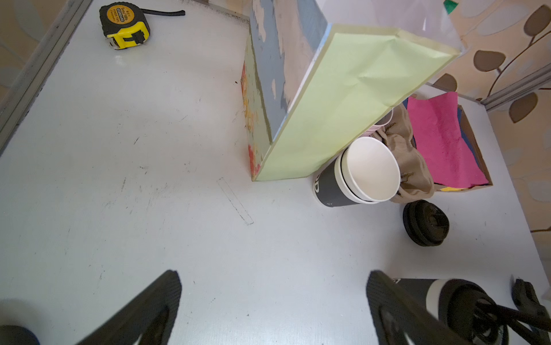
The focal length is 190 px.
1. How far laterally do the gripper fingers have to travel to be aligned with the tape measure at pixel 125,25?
Something like 26cm to the left.
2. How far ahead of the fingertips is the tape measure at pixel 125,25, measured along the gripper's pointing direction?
34cm ahead.
